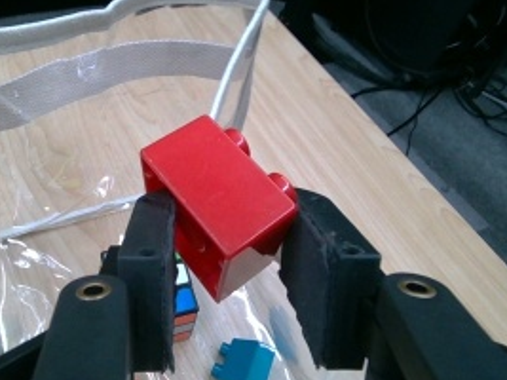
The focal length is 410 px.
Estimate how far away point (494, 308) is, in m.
0.355
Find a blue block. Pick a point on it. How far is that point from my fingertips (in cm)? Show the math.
Where the fingertips would meet: at (227, 216), depth ≈ 11.2 cm
Blue block: at (242, 375), depth ≈ 27.0 cm
Forward = object depth - fingertip depth = 27.0 - 11.2 = 15.8 cm
Right of the fingertips ≈ 2.2 cm
Down from the fingertips ≈ 11.3 cm
Straight-line distance = √(forward² + right² + down²) = √(15.8² + 2.2² + 11.3²) = 19.5 cm
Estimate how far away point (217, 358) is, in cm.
30.2
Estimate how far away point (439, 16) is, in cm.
135.5
